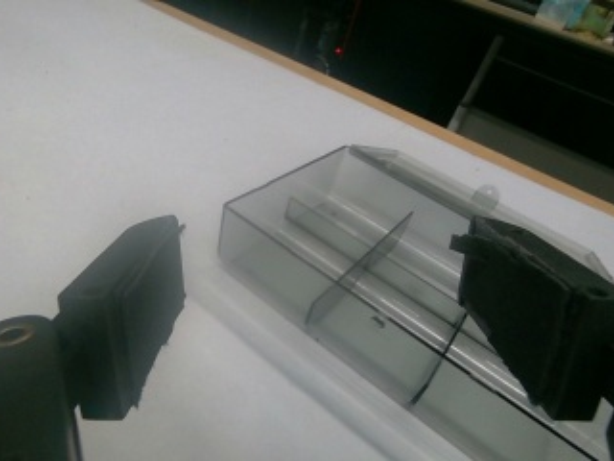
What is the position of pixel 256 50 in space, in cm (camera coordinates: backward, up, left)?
(-60.8, 26.3, 7.5)

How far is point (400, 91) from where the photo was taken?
6.037 ft

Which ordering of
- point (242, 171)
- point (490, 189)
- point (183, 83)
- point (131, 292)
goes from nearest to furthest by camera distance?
point (131, 292)
point (242, 171)
point (490, 189)
point (183, 83)

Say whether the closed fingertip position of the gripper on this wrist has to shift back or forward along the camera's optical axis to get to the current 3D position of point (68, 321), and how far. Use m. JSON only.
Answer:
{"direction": "back", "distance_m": 0.050}

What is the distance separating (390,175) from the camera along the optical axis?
0.924 feet

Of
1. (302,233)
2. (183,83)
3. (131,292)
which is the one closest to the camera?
(131,292)

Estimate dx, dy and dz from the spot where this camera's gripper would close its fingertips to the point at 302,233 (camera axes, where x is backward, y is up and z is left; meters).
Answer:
(-0.150, 0.005, 0.007)

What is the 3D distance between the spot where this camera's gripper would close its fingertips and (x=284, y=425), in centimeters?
9.7

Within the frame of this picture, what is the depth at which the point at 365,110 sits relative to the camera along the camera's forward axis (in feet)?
1.568

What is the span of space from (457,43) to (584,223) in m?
1.463

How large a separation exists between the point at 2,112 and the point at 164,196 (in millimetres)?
148

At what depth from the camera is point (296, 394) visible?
0.186 meters

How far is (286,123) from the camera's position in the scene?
15.74 inches

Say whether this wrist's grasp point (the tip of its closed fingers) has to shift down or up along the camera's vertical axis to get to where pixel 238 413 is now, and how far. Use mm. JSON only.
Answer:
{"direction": "down", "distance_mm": 70}

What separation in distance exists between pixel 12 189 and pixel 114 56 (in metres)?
0.244

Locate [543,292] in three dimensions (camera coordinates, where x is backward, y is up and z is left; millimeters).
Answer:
(-77, -11, -43)

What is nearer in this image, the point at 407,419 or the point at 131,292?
the point at 131,292

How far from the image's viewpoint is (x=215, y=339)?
19.6cm

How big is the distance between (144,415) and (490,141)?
5.753 feet

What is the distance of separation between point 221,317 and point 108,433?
70 millimetres

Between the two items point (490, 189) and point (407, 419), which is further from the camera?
point (490, 189)

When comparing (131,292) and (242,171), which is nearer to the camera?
(131,292)

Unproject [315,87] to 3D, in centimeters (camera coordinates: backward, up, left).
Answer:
(-49.8, 17.1, -1.0)

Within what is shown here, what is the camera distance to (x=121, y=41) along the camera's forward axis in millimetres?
461

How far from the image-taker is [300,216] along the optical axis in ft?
0.854

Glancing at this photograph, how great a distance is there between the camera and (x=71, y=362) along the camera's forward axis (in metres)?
0.064

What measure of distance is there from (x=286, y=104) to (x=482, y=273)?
14.70 inches
